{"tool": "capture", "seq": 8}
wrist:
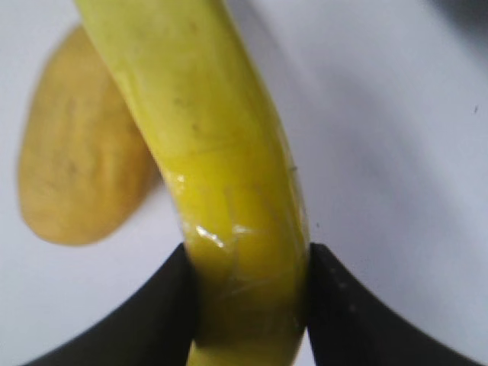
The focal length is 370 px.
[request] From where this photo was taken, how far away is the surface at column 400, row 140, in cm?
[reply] Estimated at 24.8cm.
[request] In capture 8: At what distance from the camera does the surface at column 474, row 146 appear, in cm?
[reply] About 25.0cm.
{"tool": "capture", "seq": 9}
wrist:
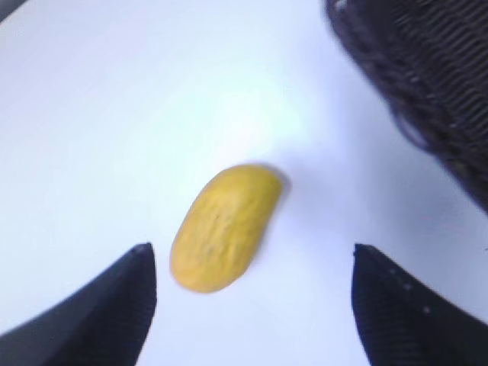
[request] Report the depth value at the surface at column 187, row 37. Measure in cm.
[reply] I'd estimate 31.2cm.
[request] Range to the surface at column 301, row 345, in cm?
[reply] Its depth is about 32.9cm.
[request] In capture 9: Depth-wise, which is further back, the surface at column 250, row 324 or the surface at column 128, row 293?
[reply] The surface at column 250, row 324 is the more distant one.
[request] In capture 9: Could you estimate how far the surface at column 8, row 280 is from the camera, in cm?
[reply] Approximately 35.2cm.
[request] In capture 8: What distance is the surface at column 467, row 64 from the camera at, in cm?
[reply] The surface at column 467, row 64 sits about 24.4cm away.
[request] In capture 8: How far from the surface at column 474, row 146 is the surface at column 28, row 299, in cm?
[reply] Best guess: 31.7cm.
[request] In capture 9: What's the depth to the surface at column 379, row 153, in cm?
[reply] Around 30.5cm.
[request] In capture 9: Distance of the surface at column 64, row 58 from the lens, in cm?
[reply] Somewhere near 32.3cm.
